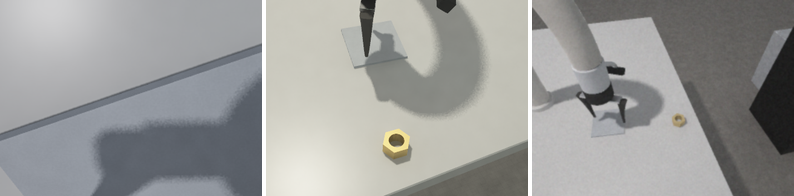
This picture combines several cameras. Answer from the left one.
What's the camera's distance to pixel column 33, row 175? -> 14.7 cm.
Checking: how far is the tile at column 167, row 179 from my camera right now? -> 14.3 cm.
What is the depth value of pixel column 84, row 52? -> Roughly 12.5 cm from the viewpoint.
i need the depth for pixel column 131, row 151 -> It's about 13.7 cm away.
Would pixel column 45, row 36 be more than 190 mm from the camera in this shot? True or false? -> false
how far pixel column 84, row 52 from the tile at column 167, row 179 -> The distance is about 5.7 cm.
